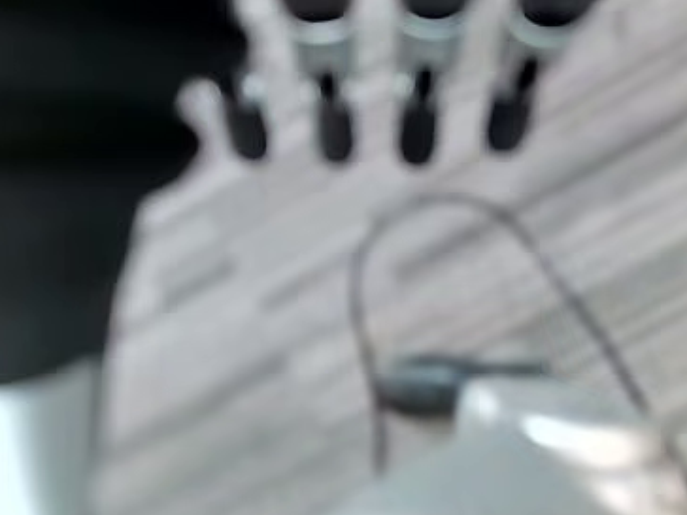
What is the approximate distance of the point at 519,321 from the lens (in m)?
0.595

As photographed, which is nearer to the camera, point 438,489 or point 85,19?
point 85,19

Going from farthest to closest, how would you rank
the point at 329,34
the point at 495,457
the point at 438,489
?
the point at 495,457
the point at 438,489
the point at 329,34

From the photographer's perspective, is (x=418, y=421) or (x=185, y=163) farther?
(x=418, y=421)

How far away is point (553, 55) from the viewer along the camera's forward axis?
11.5 cm

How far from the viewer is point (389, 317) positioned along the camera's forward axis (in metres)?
0.623

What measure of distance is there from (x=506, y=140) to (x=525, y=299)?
49.0 centimetres

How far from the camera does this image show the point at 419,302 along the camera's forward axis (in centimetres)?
61.7

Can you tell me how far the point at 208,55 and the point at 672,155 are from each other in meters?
0.610

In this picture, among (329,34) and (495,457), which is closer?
(329,34)

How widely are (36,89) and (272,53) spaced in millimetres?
632

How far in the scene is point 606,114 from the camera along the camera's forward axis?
1.924 feet

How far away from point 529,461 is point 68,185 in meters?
0.308

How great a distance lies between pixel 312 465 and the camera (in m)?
0.640

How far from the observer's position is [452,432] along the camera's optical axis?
0.607 m

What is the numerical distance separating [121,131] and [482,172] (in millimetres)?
562

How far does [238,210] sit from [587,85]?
39.1 cm

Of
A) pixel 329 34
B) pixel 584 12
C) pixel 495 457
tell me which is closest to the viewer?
pixel 584 12

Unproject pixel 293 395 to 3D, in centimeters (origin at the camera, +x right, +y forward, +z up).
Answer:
(-5.2, 64.5, -14.7)

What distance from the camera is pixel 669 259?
57.1 cm

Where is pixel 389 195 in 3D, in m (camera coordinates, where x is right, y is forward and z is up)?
(0.050, 0.628, 0.066)

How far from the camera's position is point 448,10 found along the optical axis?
10.9 centimetres

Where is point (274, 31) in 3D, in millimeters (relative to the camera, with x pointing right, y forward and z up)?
(-75, 666, 251)
